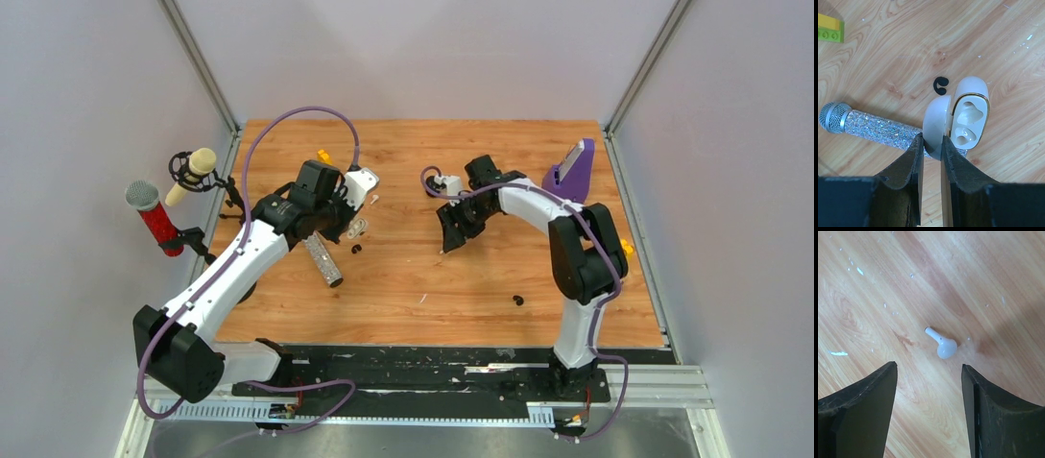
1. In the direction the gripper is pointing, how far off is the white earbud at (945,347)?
2.6 centimetres
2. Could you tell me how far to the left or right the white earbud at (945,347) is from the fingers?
1.3 centimetres to the right
